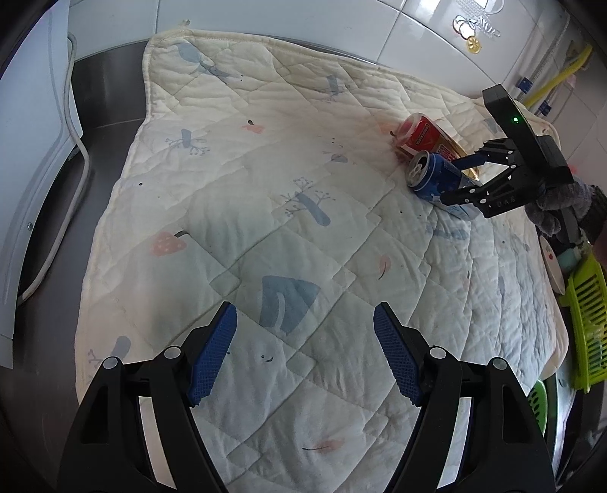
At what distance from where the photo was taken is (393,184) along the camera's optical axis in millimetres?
276

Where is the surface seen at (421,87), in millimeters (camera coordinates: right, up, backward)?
(191, 260, -285)

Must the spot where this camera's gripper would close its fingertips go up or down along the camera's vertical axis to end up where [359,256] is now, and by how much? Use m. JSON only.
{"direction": "up", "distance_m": 0.025}

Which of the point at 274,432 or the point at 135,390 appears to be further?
the point at 274,432

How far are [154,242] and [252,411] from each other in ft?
0.46

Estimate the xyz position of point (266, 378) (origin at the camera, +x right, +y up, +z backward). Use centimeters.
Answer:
(-2.5, -8.5, -12.9)

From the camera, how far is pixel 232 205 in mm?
191

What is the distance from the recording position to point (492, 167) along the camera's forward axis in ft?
1.08

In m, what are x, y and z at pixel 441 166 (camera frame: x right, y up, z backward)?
(0.167, 0.097, -0.243)

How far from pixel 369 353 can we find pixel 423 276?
101 millimetres

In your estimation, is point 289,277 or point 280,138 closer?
point 289,277

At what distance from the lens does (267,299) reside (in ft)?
0.52

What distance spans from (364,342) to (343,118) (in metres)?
0.29

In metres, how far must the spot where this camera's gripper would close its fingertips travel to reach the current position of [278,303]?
0.04

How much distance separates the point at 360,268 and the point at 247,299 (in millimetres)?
97

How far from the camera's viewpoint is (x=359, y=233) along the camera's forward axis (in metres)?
0.21

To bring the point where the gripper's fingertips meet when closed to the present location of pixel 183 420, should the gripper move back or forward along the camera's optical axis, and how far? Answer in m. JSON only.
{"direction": "back", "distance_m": 0.086}

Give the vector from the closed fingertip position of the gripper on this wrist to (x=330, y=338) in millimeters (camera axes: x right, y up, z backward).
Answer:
(18, -31, -25)

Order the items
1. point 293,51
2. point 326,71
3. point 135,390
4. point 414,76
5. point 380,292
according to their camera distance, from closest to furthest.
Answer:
point 135,390, point 380,292, point 293,51, point 326,71, point 414,76

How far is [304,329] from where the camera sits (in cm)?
15.5

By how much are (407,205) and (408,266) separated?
87mm

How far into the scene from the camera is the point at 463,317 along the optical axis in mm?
200

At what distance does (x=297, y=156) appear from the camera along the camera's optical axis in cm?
24.9

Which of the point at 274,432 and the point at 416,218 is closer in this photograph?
the point at 274,432

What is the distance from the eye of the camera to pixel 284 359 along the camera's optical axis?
0.14 meters

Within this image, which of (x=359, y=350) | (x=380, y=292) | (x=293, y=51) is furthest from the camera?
(x=293, y=51)

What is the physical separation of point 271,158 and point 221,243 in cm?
11.6
